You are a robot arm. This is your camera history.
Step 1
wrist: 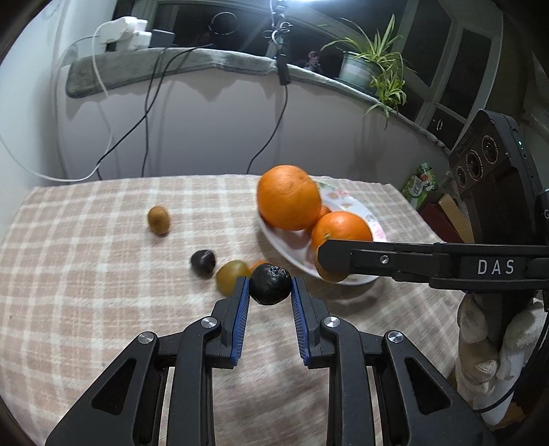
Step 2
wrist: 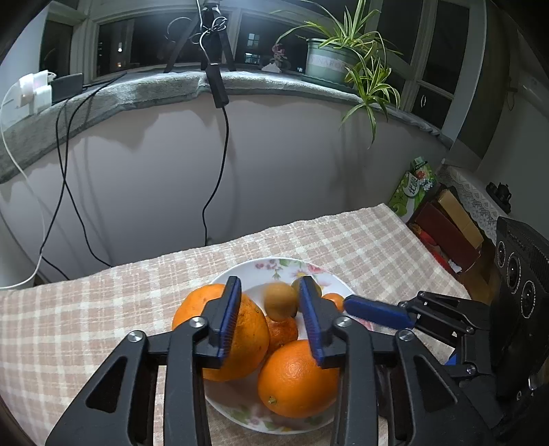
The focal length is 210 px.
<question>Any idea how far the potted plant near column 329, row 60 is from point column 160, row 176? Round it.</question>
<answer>Approx. 42 cm.</answer>
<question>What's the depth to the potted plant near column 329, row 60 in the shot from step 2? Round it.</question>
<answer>Approx. 34 cm.</answer>
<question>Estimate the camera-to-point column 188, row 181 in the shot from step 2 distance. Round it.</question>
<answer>Approx. 35 cm.</answer>
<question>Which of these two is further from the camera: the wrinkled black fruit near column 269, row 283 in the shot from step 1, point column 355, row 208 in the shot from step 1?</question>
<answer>Point column 355, row 208 in the shot from step 1.</answer>
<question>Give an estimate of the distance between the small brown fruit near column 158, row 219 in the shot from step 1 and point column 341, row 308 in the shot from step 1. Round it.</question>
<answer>Approx. 21 cm.</answer>
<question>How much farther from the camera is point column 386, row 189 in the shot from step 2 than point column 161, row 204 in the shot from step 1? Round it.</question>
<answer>45 cm.</answer>
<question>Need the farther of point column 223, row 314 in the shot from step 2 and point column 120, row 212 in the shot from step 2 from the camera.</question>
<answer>Point column 120, row 212 in the shot from step 2.</answer>
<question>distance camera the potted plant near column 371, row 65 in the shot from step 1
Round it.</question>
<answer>Approx. 41 cm.</answer>
